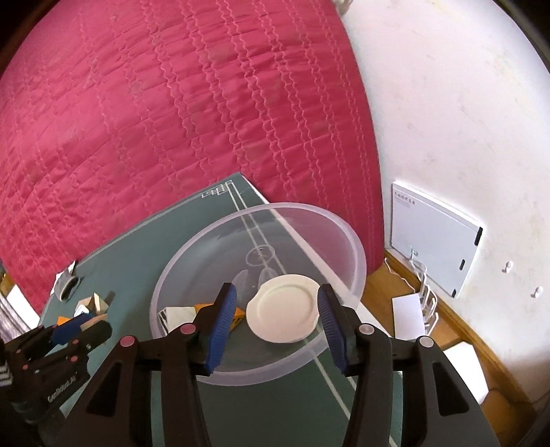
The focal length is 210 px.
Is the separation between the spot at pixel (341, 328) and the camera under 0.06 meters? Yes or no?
no
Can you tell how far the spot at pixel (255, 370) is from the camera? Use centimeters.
about 11.4 centimeters
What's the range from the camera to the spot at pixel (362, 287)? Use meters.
about 0.146 meters
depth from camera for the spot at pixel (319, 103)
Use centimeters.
about 54.6 centimeters
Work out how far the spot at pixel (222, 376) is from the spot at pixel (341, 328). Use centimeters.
about 9.2 centimeters
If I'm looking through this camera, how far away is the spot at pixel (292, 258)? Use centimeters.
about 24.0 centimeters
